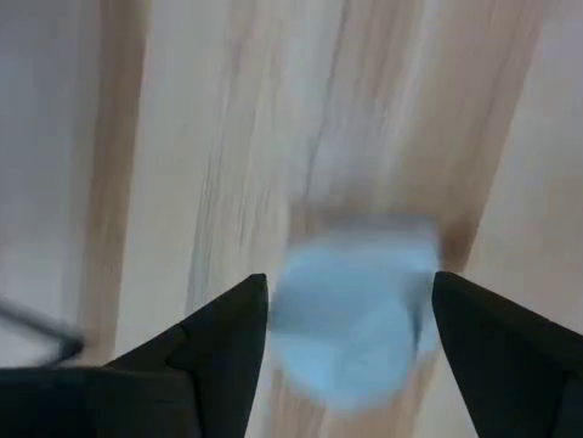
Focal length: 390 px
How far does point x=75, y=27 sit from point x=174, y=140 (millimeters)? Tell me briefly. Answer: The actual distance between point x=174, y=140 and point x=75, y=27 is close to 85 millimeters.
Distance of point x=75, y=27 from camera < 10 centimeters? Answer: no
